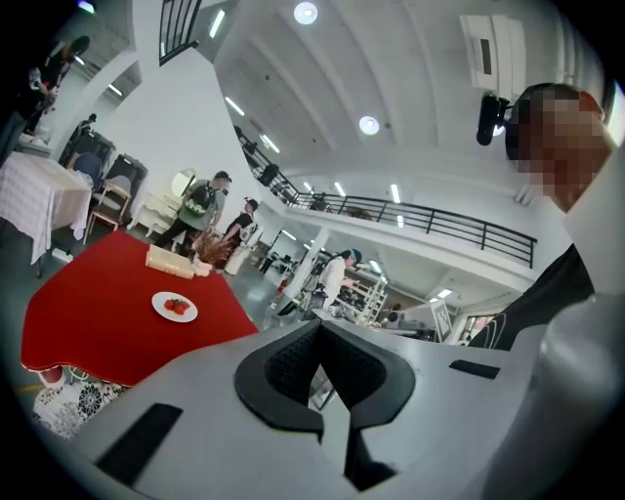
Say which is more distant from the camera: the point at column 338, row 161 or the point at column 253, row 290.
point at column 338, row 161
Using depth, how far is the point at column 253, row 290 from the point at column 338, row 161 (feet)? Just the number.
18.7
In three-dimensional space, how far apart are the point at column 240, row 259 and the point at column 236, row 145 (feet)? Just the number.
8.9
